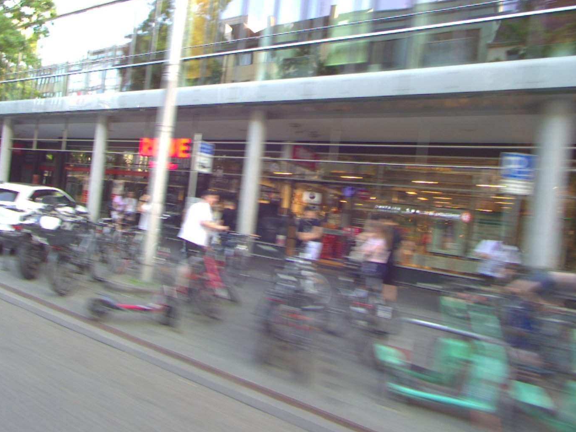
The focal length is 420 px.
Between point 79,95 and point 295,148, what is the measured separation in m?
8.78

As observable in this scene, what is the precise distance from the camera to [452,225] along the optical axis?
11290 millimetres

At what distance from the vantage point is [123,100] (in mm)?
12682

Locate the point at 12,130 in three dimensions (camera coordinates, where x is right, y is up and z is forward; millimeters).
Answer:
(-11769, 3522, 17126)

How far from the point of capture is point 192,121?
12.6 m

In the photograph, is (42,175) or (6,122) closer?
(6,122)

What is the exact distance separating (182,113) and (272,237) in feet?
15.6

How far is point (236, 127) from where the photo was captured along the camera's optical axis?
40.8ft

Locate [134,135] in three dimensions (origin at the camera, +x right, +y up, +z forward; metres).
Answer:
(-6.13, 3.08, 16.28)

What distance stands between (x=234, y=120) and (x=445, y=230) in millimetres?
6475

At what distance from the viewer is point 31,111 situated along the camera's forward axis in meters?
15.1

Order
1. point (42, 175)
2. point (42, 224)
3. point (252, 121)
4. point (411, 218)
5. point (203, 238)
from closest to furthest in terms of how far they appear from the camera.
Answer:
point (203, 238)
point (42, 224)
point (252, 121)
point (411, 218)
point (42, 175)

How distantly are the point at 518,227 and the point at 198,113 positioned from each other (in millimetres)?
8810

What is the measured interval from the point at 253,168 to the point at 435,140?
482cm

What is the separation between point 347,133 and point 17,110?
12.9 metres

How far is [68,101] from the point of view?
1401 centimetres

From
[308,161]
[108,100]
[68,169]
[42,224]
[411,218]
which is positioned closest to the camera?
[42,224]

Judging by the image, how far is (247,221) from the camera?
10673 mm

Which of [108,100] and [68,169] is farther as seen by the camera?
[68,169]

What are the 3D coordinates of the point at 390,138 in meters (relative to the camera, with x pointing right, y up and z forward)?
(2.78, 2.04, 11.60)

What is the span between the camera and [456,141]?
11.0m

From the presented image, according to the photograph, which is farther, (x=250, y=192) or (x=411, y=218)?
(x=411, y=218)

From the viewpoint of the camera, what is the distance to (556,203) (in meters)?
7.57
